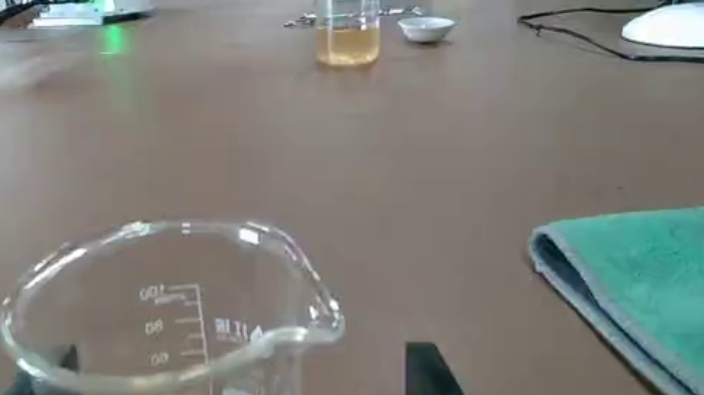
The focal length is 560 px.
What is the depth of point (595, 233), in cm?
22.4
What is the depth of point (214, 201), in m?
0.313
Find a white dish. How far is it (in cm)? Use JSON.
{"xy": [421, 29], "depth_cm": 69.3}
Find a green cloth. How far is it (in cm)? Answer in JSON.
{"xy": [649, 276], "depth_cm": 20.3}
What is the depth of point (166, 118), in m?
0.467
